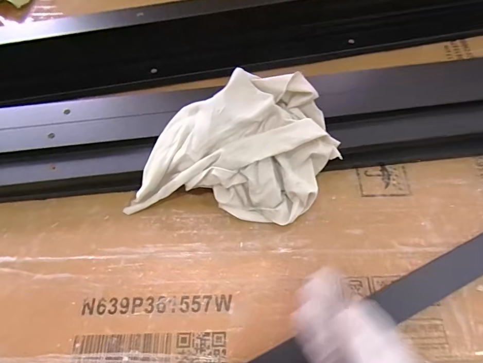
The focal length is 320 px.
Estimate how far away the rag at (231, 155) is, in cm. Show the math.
Opposite edges: (149, 155), (340, 155)
Physical size ≈ 23.5 cm
Size in pixels = 340 - 149 = 191 px
Distance = focal length × physical size / size in pixels = 320 × 23.5 / 191 = 39.4 cm
